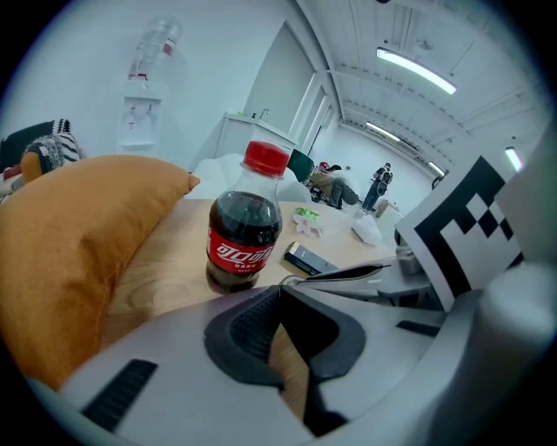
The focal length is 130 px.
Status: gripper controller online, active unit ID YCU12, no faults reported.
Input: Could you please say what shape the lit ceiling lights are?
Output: The ceiling lights are long, narrow strips.
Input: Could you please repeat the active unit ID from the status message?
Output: The active unit ID is YCU12.
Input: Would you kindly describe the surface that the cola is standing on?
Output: The cola is standing on a light wood-coloured tabletop.
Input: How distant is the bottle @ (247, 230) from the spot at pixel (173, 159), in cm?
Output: ~148 centimetres
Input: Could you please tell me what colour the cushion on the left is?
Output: The cushion on the left is orange-brown.
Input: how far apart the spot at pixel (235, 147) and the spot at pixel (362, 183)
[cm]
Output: ~480 centimetres
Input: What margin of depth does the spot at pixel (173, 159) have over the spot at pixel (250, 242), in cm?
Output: ~91 centimetres
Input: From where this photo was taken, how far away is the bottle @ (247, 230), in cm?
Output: ~9 centimetres
